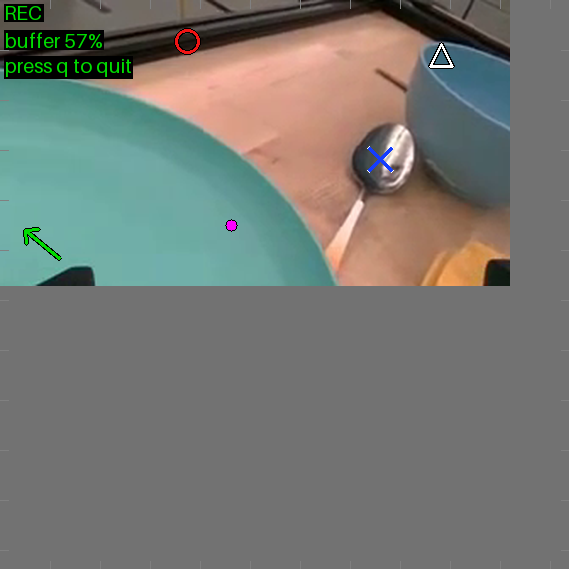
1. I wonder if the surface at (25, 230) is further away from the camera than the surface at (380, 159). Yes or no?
no
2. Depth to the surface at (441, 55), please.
around 446 millimetres
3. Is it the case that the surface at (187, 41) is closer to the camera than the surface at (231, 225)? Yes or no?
no
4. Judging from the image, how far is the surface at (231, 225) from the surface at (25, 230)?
around 98 millimetres
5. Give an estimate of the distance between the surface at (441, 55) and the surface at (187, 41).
around 208 millimetres
